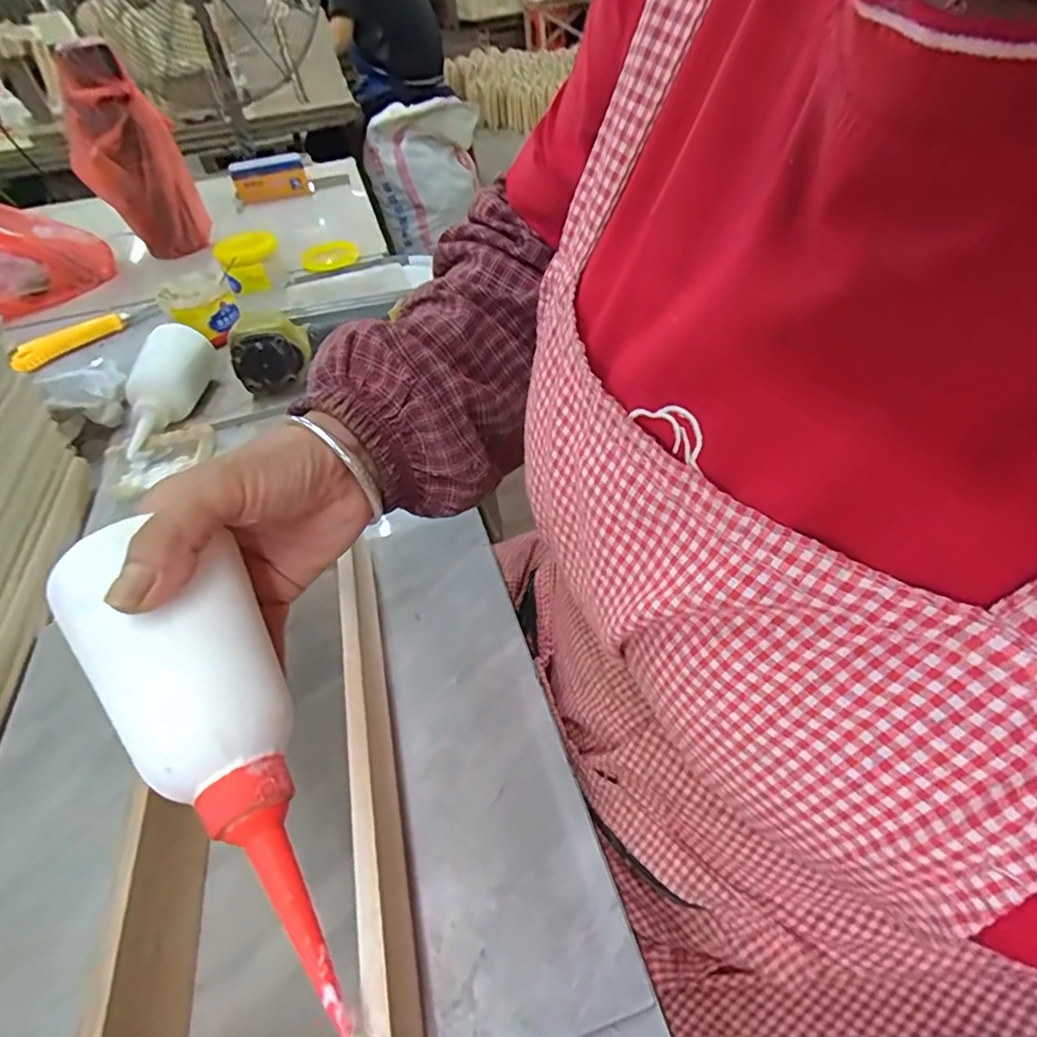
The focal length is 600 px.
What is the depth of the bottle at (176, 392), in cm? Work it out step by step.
Opposite edges: (199, 332), (127, 460)
Real size ≈ 13.7 cm
Size in the image = sqrt((199 - 127)^2 + (460 - 332)^2) = 147 px
Distance = focal length * real size / size in the image = 600 * 13.7 / 147 = 55.9 cm
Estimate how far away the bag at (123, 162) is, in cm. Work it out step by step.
Opposite edges: (78, 40), (169, 260)
Real size ≈ 34.1 cm
Size in the image = sqrt((169 - 78)^2 + (260 - 40)^2) = 238 px
Distance = focal length * real size / size in the image = 600 * 34.1 / 238 = 86.0 cm
